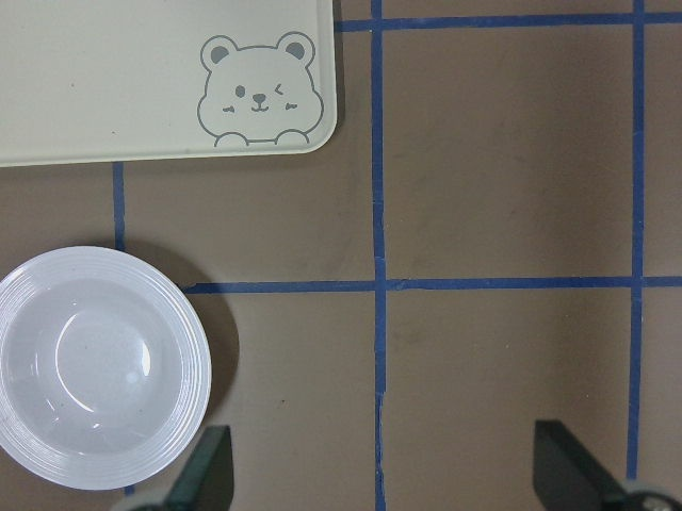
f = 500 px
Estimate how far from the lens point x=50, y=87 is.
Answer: 45.8 cm.
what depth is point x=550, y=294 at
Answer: 46.2 cm.
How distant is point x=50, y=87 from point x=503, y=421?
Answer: 52.8 cm.
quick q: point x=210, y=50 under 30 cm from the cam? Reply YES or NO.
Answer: NO.
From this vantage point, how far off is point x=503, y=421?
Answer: 47.2 cm.
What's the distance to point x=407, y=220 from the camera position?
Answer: 46.1 cm.
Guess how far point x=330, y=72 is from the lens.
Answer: 44.9 cm.
